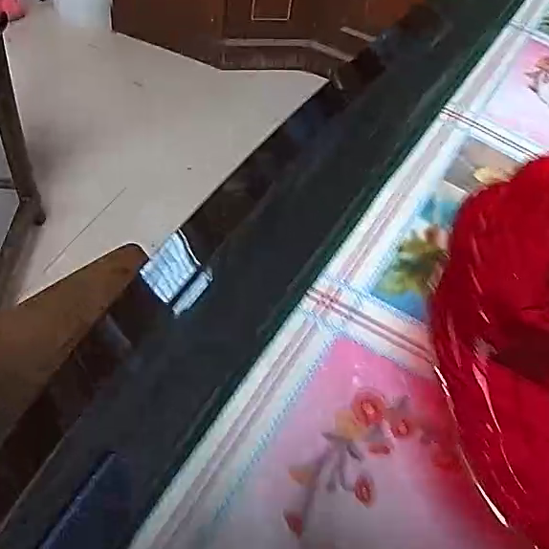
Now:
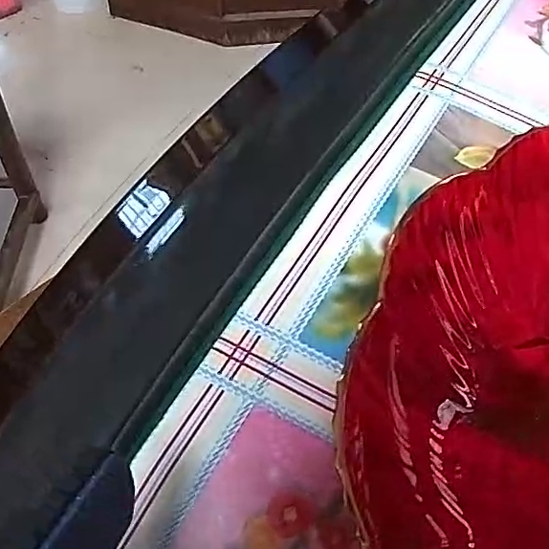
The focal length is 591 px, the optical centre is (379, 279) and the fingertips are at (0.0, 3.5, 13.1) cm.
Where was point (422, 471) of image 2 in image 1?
[465, 378]
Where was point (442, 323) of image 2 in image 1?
[478, 289]
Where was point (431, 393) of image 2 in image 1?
[468, 330]
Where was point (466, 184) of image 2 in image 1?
[492, 194]
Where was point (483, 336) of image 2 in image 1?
[502, 300]
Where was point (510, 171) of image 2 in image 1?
[518, 188]
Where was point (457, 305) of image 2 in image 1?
[487, 278]
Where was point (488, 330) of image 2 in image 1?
[505, 296]
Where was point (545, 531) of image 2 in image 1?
[547, 431]
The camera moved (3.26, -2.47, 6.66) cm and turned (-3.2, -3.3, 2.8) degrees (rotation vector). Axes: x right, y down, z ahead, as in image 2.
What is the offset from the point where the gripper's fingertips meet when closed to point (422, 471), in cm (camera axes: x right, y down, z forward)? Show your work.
Match in image 1: (465, 378)
Lens distortion: small
Corrected for the turn = (465, 378) rotated by (3.2, 3.3, -2.8) degrees = (503, 340)
Disparity in y = 340 - 471 = -131 px
Pixels from centre = 340 - 279 = 61 px
Depth = (focal length * move down - pixels from centre * move ahead) / disparity = (591 * (-2.47) - 61 * 6.66) / (-131) = (-1459.77 - 406.26) / (-131) = -1866.03 / (-131) = 14.2 cm
Right of the camera ~ 1.1 cm
Down from the camera ~ 4.8 cm
From the fingertips = (right, down, depth) - fingertips = (1.1, 4.8, 14.2) - (0.0, 3.5, 13.1) = (1.1, 1.3, 1.1) cm
Is that point where the fingertips would close? maybe
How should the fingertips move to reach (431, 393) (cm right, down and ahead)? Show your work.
Match in image 1: (468, 330)
Lens distortion: small
Corrected for the turn = (468, 330) rotated by (3.2, 3.3, -2.8) degrees = (504, 292)
Disparity in y = 292 - 393 = -101 px
Pixels from centre = 292 - 279 = 13 px
Depth = (focal length * move down - pixels from centre * move ahead) / disparity = (591 * (-2.47) - 13 * 6.66) / (-101) = (-1459.77 - 86.58) / (-101) = -1546.35 / (-101) = 15.3 cm
Right of the camera = (x - centre x) * depth / focal length = (431 - 379) * 15.3 / 591 = 1.3 cm
Down from the camera = (y - centre y) * depth / focal length = (393 - 279) * 15.3 / 591 = 3.0 cm
From the fingertips = (right, down, depth) - fingertips = (1.3, 3.0, 15.3) - (0.0, 3.5, 13.1) = (1.3, -0.5, 2.2) cm
Is that point where the fingertips would close? no
